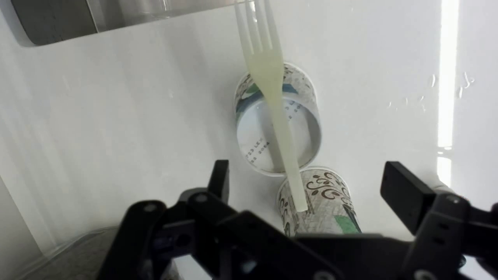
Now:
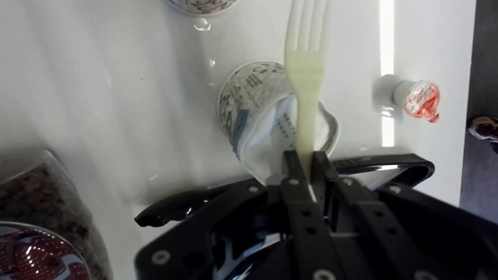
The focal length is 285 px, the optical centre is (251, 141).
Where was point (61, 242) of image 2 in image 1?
out of view
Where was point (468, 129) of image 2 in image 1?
out of view
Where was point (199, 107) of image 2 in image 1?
[262, 200]
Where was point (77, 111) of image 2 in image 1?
[173, 200]
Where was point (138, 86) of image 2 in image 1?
hidden
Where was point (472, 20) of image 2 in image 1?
out of view
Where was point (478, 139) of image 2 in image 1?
out of view
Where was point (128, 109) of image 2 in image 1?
hidden
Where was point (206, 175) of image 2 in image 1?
hidden
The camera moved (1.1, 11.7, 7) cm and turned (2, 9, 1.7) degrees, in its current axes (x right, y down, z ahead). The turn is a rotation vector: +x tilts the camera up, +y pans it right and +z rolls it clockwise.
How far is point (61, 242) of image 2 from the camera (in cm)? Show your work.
Match in image 1: out of view, so can't triangulate
Depth: about 17.0 cm
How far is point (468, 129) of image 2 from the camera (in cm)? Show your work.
Match in image 1: out of view, so can't triangulate
Depth: about 137.6 cm
